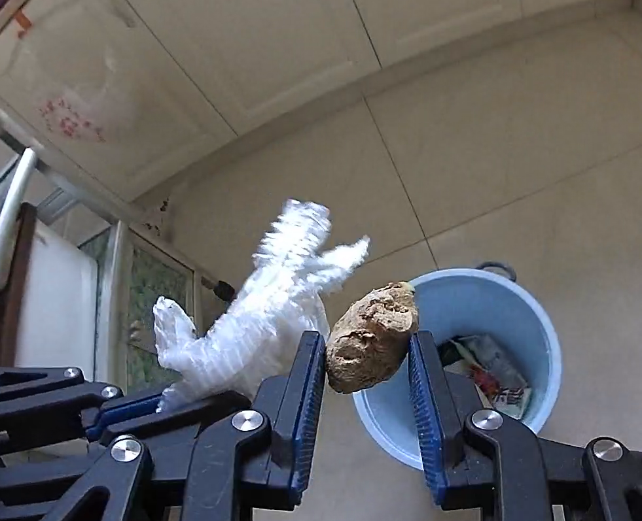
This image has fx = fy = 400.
The distance from the camera to the point at (523, 92) is 81.7 cm.
Between the point at (130, 443) and the point at (184, 145), the one lying at greater depth is the point at (184, 145).
From the viewpoint of this photo, the point at (61, 56) is 69.5 cm away.
Straight-line distance, the point at (483, 223) to the point at (130, 443): 76.2 cm.
The scene depth at the point at (379, 66) is 91.9 cm.
